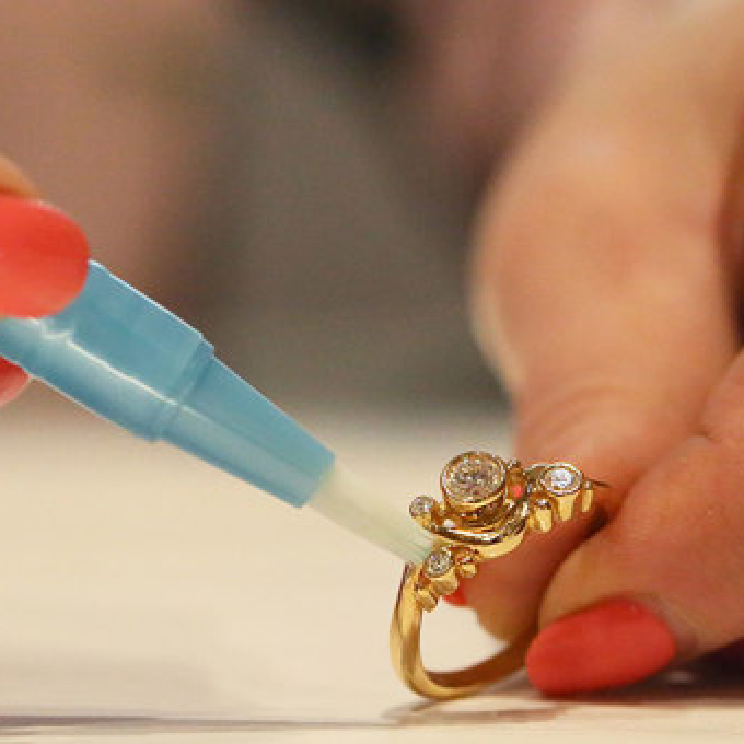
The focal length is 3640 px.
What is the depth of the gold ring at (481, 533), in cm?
31.7
